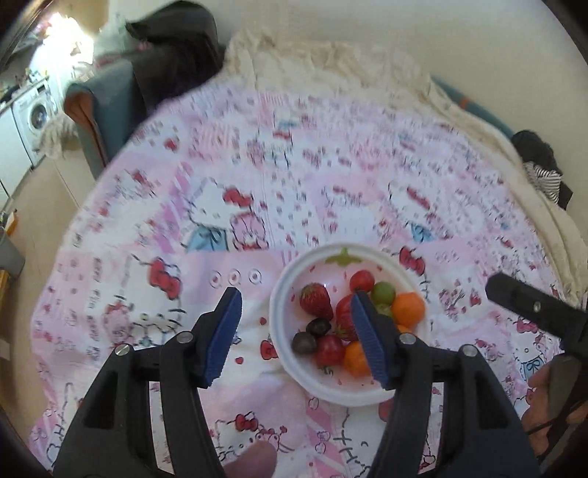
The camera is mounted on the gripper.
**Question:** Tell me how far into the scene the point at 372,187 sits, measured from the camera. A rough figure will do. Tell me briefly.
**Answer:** Approximately 39 centimetres.

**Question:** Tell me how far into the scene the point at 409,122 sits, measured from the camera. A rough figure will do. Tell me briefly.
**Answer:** Approximately 69 centimetres.

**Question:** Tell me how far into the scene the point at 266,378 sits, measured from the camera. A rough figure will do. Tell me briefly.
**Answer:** Approximately 18 centimetres.

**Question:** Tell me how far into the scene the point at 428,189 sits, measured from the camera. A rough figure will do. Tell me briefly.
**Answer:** Approximately 41 centimetres.

